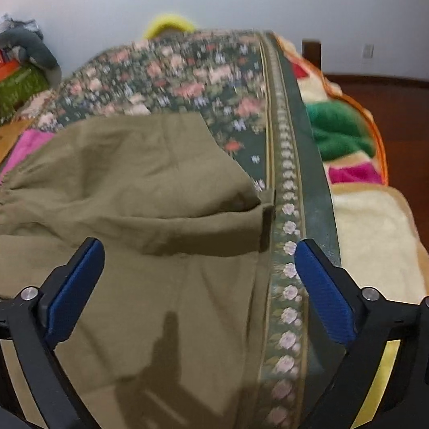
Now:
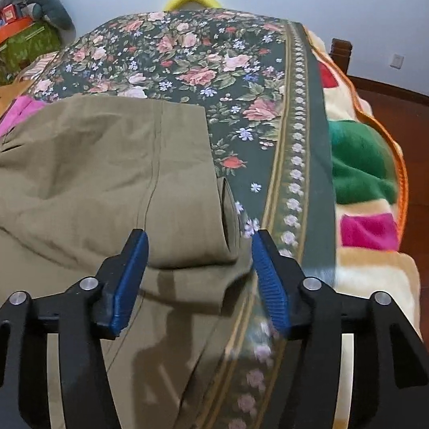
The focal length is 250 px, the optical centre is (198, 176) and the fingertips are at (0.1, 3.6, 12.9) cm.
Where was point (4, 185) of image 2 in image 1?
[35, 197]
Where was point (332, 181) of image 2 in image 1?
[315, 145]
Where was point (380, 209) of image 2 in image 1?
[360, 159]
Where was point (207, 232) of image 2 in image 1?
[232, 188]
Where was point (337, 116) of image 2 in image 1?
[312, 99]
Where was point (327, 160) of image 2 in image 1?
[309, 131]
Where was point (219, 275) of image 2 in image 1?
[251, 210]
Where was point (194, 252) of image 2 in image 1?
[224, 202]
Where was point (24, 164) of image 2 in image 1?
[50, 179]
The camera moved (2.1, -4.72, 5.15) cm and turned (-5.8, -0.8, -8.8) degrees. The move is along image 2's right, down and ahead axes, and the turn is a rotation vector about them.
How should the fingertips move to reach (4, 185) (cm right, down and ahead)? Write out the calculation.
Same point in image 1: (35, 197)
Lens distortion: too large to triangulate
Estimated depth ≈ 22.4 cm
Right of the camera ≈ -22.4 cm
Down from the camera ≈ 1.1 cm
Offset = (right, down, depth) - fingertips = (-22.4, 1.1, 22.4) - (0.1, 3.6, 12.9) = (-22.5, -2.5, 9.5) cm
Would the fingertips close on that exact spot? no
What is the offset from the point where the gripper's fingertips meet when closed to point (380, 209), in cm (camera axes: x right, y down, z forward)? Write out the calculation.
Same point in image 1: (360, 159)
Lens distortion: too large to triangulate
Estimated depth ≈ 19.6 cm
Right of the camera ≈ 17.8 cm
Down from the camera ≈ 3.2 cm
Offset = (right, down, depth) - fingertips = (17.8, 3.2, 19.6) - (0.1, 3.6, 12.9) = (17.7, -0.4, 6.7) cm
Would the fingertips close on that exact spot? no
